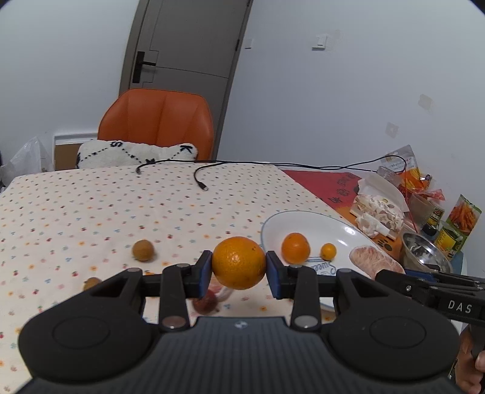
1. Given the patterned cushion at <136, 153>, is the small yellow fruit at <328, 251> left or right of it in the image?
right
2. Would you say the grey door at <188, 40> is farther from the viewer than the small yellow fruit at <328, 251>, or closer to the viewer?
farther
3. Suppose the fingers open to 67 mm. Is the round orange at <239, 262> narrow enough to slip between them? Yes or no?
Yes.
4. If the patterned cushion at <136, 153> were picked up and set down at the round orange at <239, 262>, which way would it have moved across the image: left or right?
right
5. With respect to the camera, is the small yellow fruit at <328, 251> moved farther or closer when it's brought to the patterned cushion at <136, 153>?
farther
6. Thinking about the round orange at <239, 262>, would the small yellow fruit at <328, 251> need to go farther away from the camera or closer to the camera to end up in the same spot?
closer
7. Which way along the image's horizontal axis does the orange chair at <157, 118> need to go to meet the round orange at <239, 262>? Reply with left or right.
right
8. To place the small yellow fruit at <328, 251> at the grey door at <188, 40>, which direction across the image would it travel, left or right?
left
